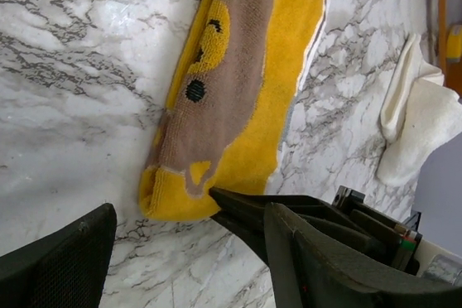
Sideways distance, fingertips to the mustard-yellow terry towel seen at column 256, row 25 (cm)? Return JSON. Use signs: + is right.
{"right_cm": 4.0}
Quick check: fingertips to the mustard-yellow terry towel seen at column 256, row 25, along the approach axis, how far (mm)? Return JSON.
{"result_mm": 134}
